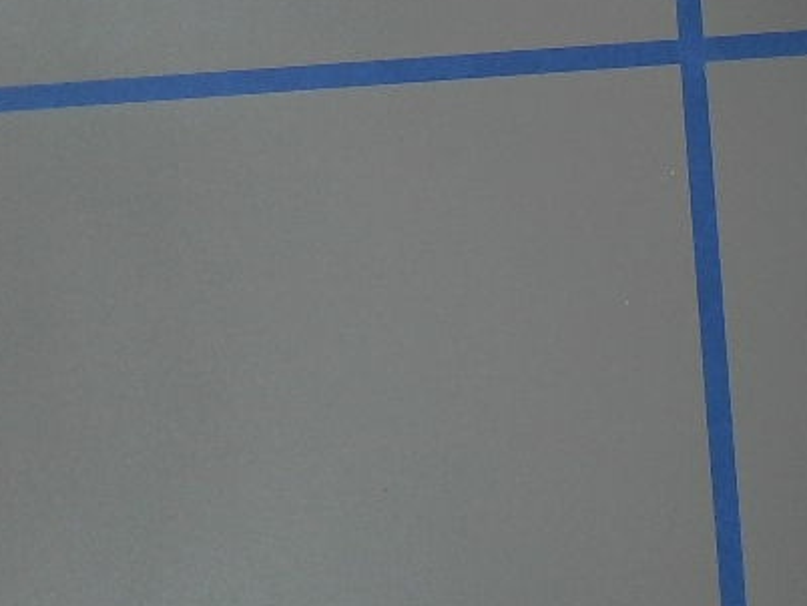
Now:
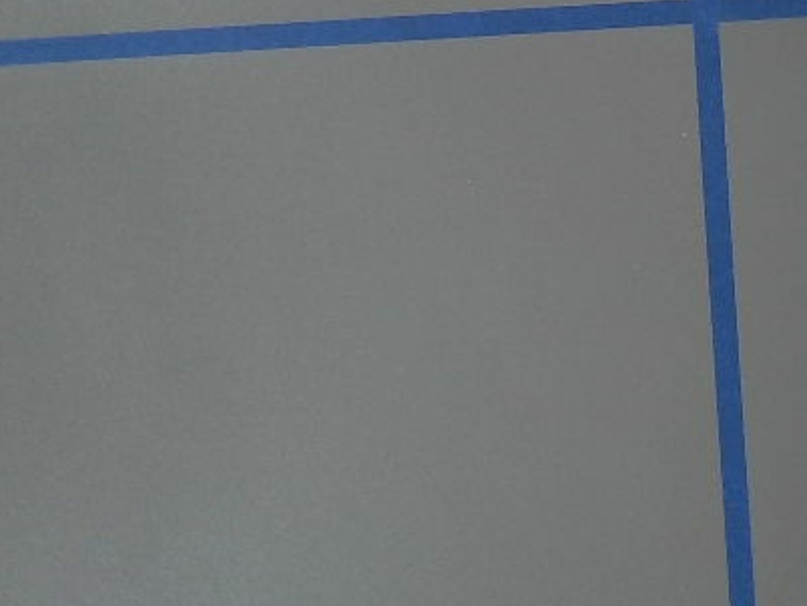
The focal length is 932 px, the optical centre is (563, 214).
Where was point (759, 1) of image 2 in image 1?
[746, 40]
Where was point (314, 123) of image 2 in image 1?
[310, 165]
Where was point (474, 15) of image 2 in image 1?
[466, 57]
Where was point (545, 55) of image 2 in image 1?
[536, 96]
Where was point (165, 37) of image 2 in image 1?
[164, 82]
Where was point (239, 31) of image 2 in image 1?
[237, 75]
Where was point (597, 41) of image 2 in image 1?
[587, 81]
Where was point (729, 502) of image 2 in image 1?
[722, 535]
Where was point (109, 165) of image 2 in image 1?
[110, 208]
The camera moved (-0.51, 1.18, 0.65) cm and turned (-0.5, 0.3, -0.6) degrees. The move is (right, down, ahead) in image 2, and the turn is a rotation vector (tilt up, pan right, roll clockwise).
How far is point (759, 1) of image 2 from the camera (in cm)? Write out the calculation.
Match in image 1: (746, 40)
Lens distortion: small
Corrected for the turn = (746, 40) rotated by (0.5, -0.3, 0.6) degrees = (743, 34)
Parallax in y = 34 - 1 = 33 px
Pixels from centre = 34 - 214 = -180 px
Depth = (focal length * move down - pixels from centre * move ahead) / parallax = (932 * 1.18 - (-180) * 0.65) / 33 = (1099.76 - (-117)) / 33 = 1216.76 / 33 = 36.9 cm
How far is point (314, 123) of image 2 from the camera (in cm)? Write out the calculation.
Match in image 1: (310, 165)
Lens distortion: small
Corrected for the turn = (310, 165) rotated by (0.5, -0.3, 0.6) degrees = (305, 154)
Parallax in y = 154 - 123 = 31 px
Pixels from centre = 154 - 214 = -60 px
Depth = (focal length * move down - pixels from centre * move ahead) / parallax = (932 * 1.18 - (-60) * 0.65) / 31 = (1099.76 - (-39)) / 31 = 1138.76 / 31 = 36.7 cm
